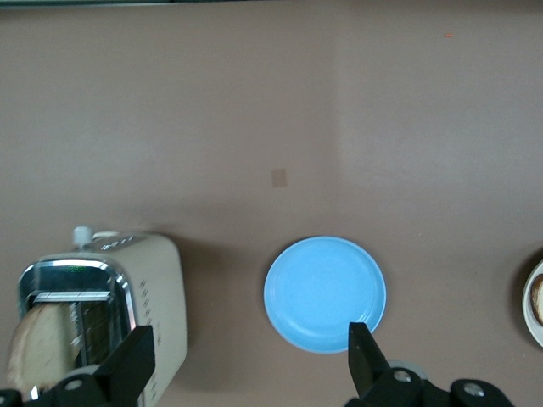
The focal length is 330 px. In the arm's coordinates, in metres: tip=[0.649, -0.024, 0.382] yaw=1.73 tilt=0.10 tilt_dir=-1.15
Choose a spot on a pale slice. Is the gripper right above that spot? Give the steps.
Pale slice: pixel (40, 360)
Where the gripper would land: (290, 217)
Error right in the image ~ -0.289 m
Error up in the image ~ -0.138 m
Image right, in the arm's axes = (cos(yaw), sin(yaw)) = (cos(1.73), sin(1.73)) = (-0.159, 0.987)
Image up, in the arm's axes = (-sin(yaw), cos(yaw)) = (-0.987, -0.159)
Move = error right * image right + error up * image up = -0.289 * (-0.159, 0.987) + (-0.138) * (-0.987, -0.159) = (0.182, -0.263) m
New position = tip + move = (0.649, -0.024) + (0.182, -0.263) = (0.831, -0.287) m
Distance to move = sqrt(0.182**2 + (-0.263)**2) = 0.320 m
Lined up (within 0.02 m)? 0.320 >= 0.02, so no
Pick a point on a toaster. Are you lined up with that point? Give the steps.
Toaster: pixel (120, 283)
Where the gripper would land: (290, 217)
Error right in the image ~ -0.198 m
Error up in the image ~ -0.052 m
Image right, in the arm's axes = (cos(yaw), sin(yaw)) = (cos(1.73), sin(1.73)) = (-0.159, 0.987)
Image up, in the arm's axes = (-sin(yaw), cos(yaw)) = (-0.987, -0.159)
Move = error right * image right + error up * image up = -0.198 * (-0.159, 0.987) + (-0.052) * (-0.987, -0.159) = (0.083, -0.187) m
New position = tip + move = (0.649, -0.024) + (0.083, -0.187) = (0.732, -0.211) m
Distance to move = sqrt(0.083**2 + (-0.187)**2) = 0.205 m
Lined up (within 0.02 m)? 0.205 >= 0.02, so no
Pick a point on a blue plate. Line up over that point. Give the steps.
Blue plate: pixel (325, 283)
Where the gripper would land: (290, 217)
Error right in the image ~ 0.057 m
Error up in the image ~ -0.111 m
Image right, in the arm's axes = (cos(yaw), sin(yaw)) = (cos(1.73), sin(1.73)) = (-0.159, 0.987)
Image up, in the arm's axes = (-sin(yaw), cos(yaw)) = (-0.987, -0.159)
Move = error right * image right + error up * image up = 0.057 * (-0.159, 0.987) + (-0.111) * (-0.987, -0.159) = (0.100, 0.074) m
New position = tip + move = (0.649, -0.024) + (0.100, 0.074) = (0.749, 0.050) m
Distance to move = sqrt(0.100**2 + 0.074**2) = 0.124 m
Lined up before moving (within 0.02 m)? 0.124 >= 0.02, so no
